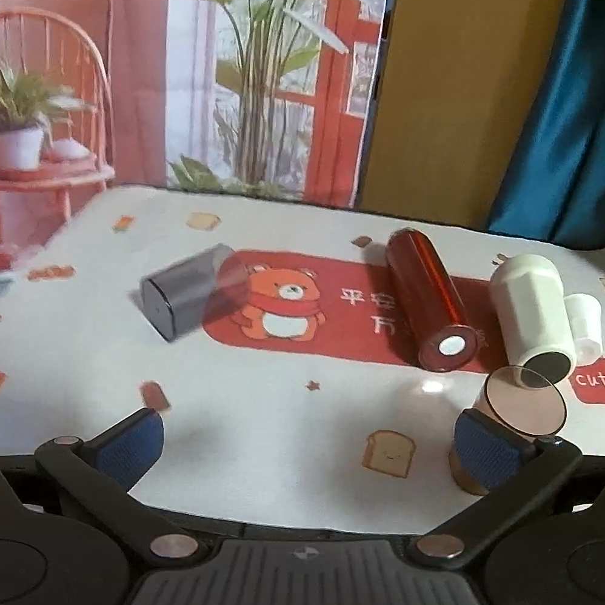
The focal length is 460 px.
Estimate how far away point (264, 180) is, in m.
0.887
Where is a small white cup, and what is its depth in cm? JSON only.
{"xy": [585, 325], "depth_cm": 44.8}
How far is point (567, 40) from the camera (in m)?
0.494
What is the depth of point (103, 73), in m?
0.700
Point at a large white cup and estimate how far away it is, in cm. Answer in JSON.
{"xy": [534, 316], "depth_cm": 41.9}
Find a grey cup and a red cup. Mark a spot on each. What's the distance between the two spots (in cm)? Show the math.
Grey cup: at (191, 292), depth ≈ 41.1 cm
Red cup: at (431, 304), depth ≈ 44.5 cm
Difference in the image plane ≈ 23.1 cm
Depth difference = 44.5 - 41.1 = 3.4 cm
Distance = sqrt(difference in the image plane^2 + depth difference^2) = sqrt(23.1^2 + 3.4^2) = 23.3 cm
